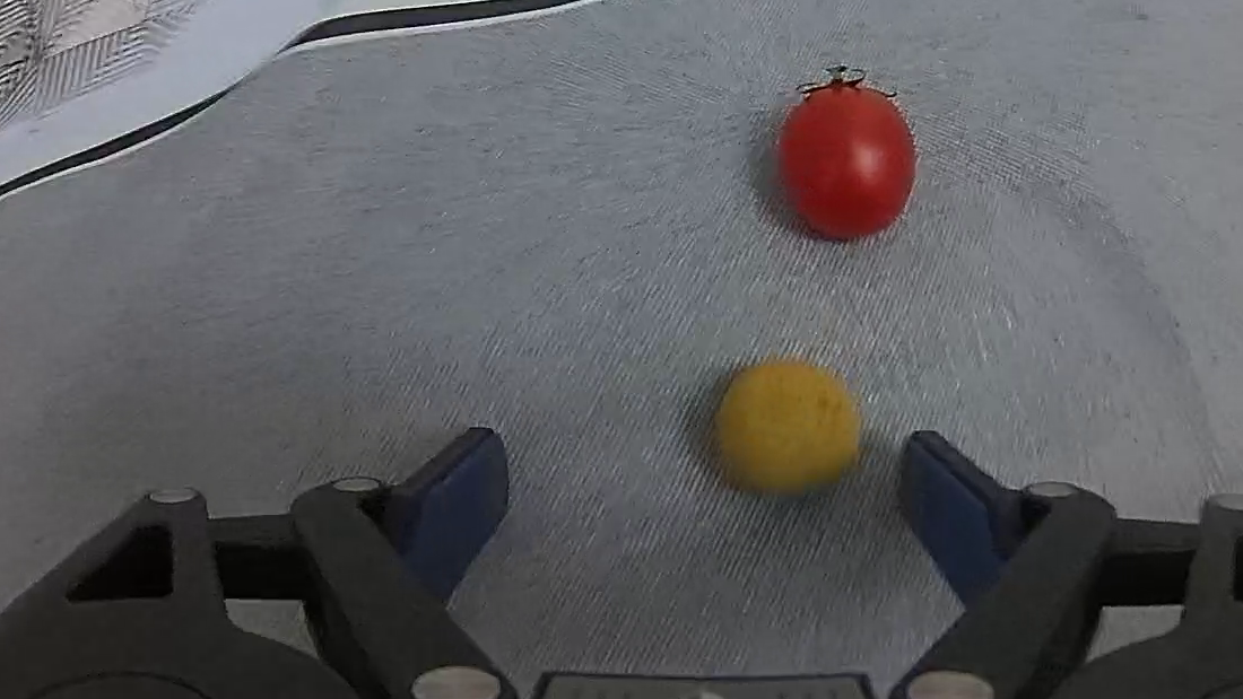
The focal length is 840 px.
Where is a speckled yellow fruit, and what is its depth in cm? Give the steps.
Position in the image: (784, 425)
Edge pixels: (715, 426), (859, 426)
Size in pixels = 859 - 715 = 144 px
Actual size ≈ 2.7 cm
Distance = focal length * actual size / size in pixels = 840 * 2.7 / 144 = 15.8 cm
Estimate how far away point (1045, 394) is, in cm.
16.8
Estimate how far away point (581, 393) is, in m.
0.163
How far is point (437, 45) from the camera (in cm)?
19.8
